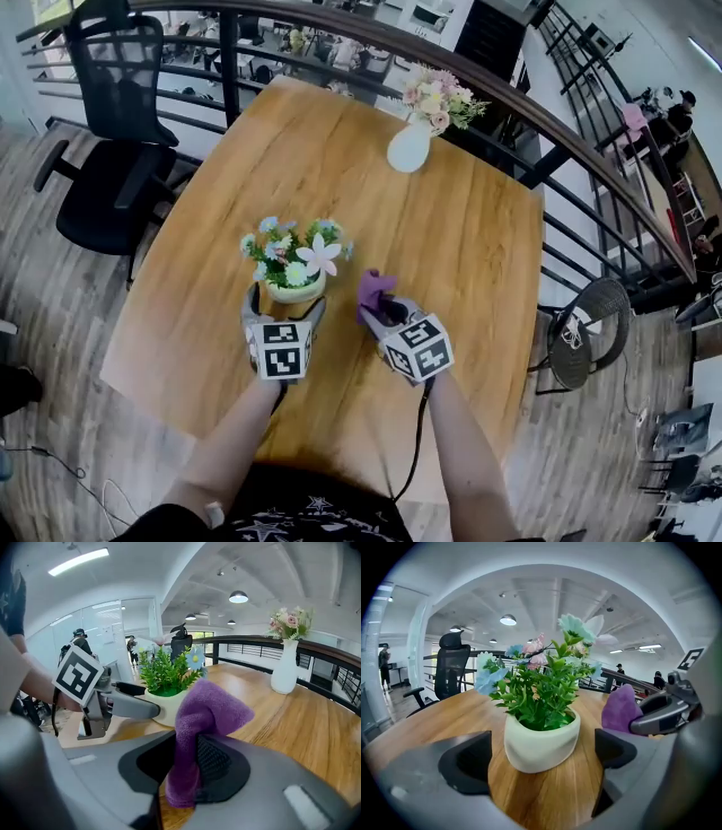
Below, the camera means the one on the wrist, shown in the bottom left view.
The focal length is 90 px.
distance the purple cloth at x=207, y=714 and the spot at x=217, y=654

103.8 cm

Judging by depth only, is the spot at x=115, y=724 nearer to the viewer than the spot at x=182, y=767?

no

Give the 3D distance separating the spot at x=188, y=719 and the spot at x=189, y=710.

1.0 cm

